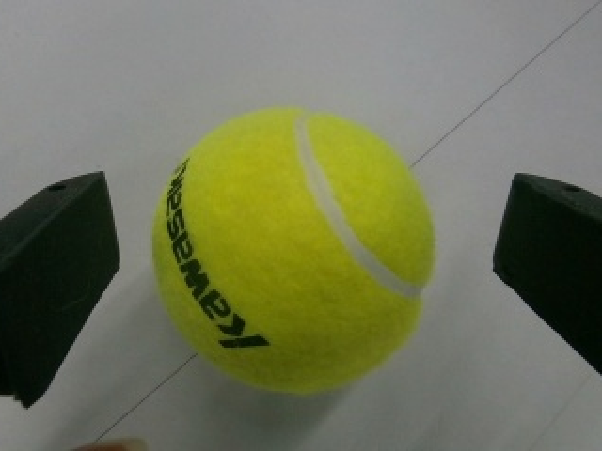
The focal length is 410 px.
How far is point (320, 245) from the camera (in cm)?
7.0
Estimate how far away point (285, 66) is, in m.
0.151
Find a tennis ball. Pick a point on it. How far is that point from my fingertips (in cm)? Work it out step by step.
Where the fingertips would meet: pixel (298, 208), depth ~ 10.8 cm
Tennis ball: pixel (292, 228), depth ~ 7.0 cm
Ahead = object depth - fingertip depth = 7.0 - 10.8 = -3.8 cm
Right of the fingertips ~ -0.3 cm
Down from the fingertips ~ 0.5 cm
Distance = sqrt(ahead**2 + right**2 + down**2) = sqrt((-3.8)**2 + (-0.3)**2 + 0.5**2) = 3.8 cm
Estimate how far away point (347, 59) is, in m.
0.155
